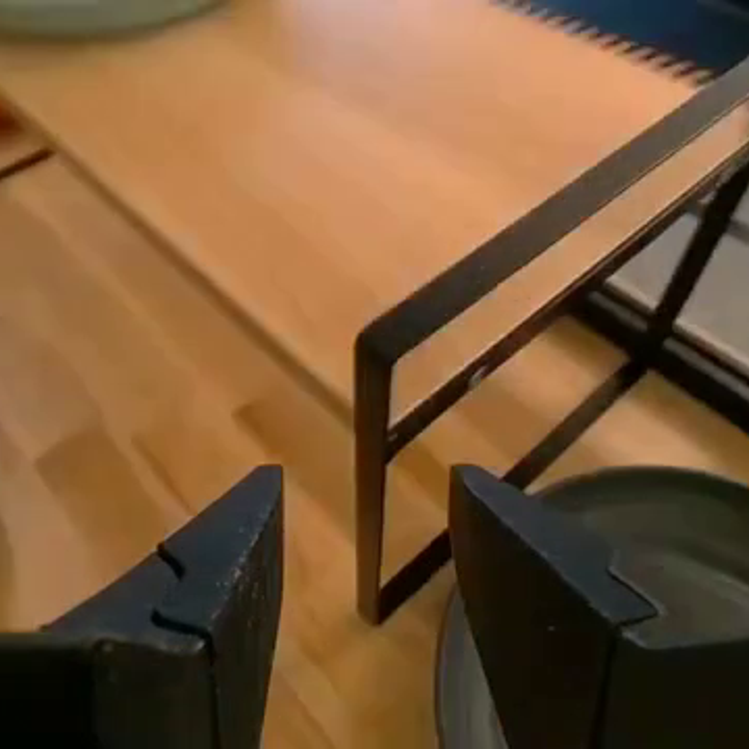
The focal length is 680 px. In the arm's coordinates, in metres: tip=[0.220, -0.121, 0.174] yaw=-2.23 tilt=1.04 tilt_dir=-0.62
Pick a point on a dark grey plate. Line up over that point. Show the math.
Dark grey plate: pixel (743, 564)
Where the gripper would land: (366, 734)
Error right in the image: about 0.162 m
Error up in the image: about 0.061 m
Image right, in the arm's axes = (cos(yaw), sin(yaw)) = (cos(-2.23), sin(-2.23)) = (-0.612, -0.790)
Image up, in the arm's axes = (-sin(yaw), cos(yaw)) = (0.790, -0.612)
Move = error right * image right + error up * image up = 0.162 * (-0.612, -0.790) + 0.061 * (0.790, -0.612) = (-0.051, -0.165) m
Target = tip + move = (0.220, -0.121) + (-0.051, -0.165) = (0.169, -0.286) m
Length of the move = sqrt((-0.051)^2 + (-0.165)^2) = 0.173 m
Lined up to begin with (within 0.02 m)? 0.173 >= 0.02, so no
